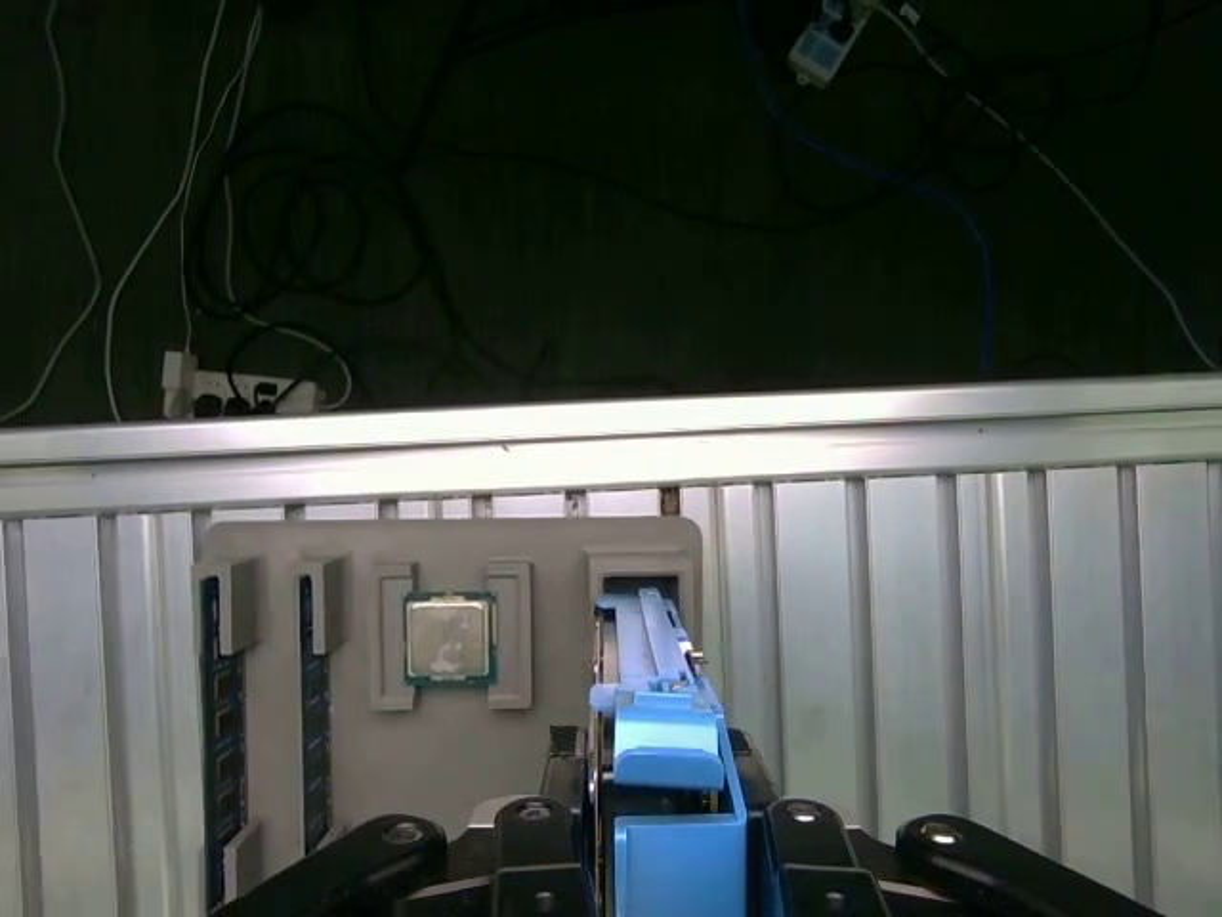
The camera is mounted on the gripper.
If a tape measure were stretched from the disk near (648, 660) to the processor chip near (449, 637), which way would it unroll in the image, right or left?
left

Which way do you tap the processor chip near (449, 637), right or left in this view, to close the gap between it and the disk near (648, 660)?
right

